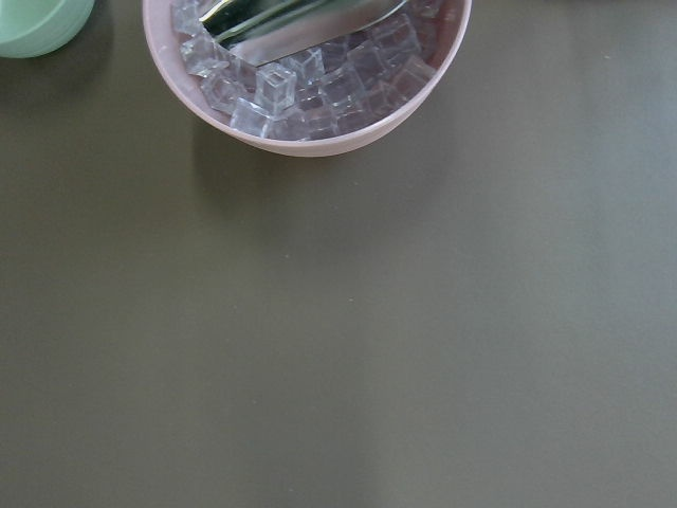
[INFO] distant one of pixel x=419, y=454, pixel x=87, y=21: Pixel x=87, y=21
[INFO] pixel x=403, y=177 z-depth: 36.7 cm
[INFO] pixel x=38, y=328 distance from viewpoint: 36.9 cm
[INFO] depth to pixel x=115, y=67: 39.6 cm
[INFO] Distance (pixel x=115, y=67, pixel x=419, y=454): 37.9 cm
[INFO] pixel x=153, y=270 → pixel x=40, y=197 length: 11.2 cm
[INFO] 3D dist pixel x=87, y=21 to pixel x=403, y=177: 29.3 cm
